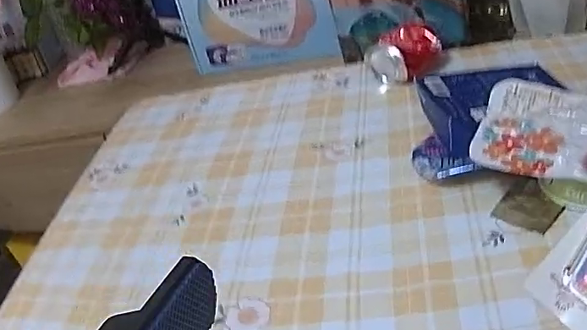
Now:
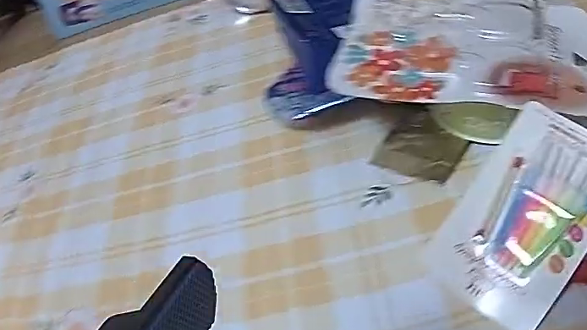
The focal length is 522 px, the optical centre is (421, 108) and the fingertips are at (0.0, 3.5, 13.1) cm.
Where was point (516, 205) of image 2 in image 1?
out of view
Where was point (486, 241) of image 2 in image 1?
[571, 274]
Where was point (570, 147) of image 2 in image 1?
out of view
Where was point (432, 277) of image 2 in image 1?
[530, 296]
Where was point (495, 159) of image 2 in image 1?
[582, 220]
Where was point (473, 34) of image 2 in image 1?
[575, 128]
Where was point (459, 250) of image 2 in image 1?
[552, 278]
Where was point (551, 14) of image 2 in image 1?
out of view
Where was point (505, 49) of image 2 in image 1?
out of view
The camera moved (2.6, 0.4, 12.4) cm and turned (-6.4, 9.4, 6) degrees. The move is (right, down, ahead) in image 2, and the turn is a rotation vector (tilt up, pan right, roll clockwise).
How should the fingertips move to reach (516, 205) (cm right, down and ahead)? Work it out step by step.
Match in image 1: out of view, so can't triangulate
Depth by eye ≈ 25.5 cm
Right of the camera ≈ 4.8 cm
Down from the camera ≈ 4.9 cm
Offset = (right, down, depth) - fingertips = (4.8, 4.9, 25.5) - (0.0, 3.5, 13.1) = (4.8, 1.4, 12.4) cm
Between the fingers? no
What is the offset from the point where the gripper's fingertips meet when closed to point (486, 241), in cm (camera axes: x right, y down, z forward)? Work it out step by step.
Match in image 1: (571, 274)
Lens distortion: too large to triangulate
Depth by eye ≈ 25.3 cm
Right of the camera ≈ 3.3 cm
Down from the camera ≈ 6.7 cm
Offset = (right, down, depth) - fingertips = (3.3, 6.7, 25.3) - (0.0, 3.5, 13.1) = (3.3, 3.2, 12.2) cm
Between the fingers? no
